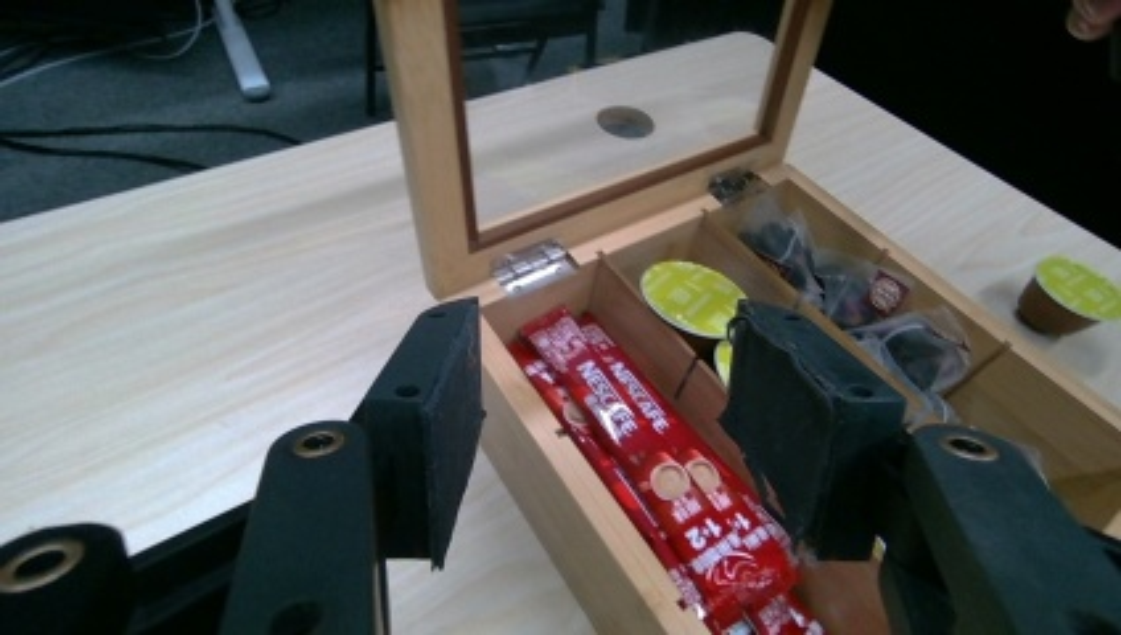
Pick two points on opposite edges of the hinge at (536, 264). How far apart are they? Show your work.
Physical size ≈ 3.7 cm
Edges: (497, 278), (570, 254)
Size in pixels = √((570 − 497)² + (278 − 254)²) = 77 px
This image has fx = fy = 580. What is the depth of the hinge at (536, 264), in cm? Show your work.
Depth = focal length × physical size / size in pixels = 580 × 3.7 / 77 = 27.9 cm
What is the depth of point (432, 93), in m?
0.203
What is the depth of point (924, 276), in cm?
29.1
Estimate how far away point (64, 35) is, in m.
1.585
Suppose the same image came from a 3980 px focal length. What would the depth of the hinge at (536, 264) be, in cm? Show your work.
Depth = focal length × physical size / size in pixels = 3980 × 3.7 / 77 = 191.2 cm
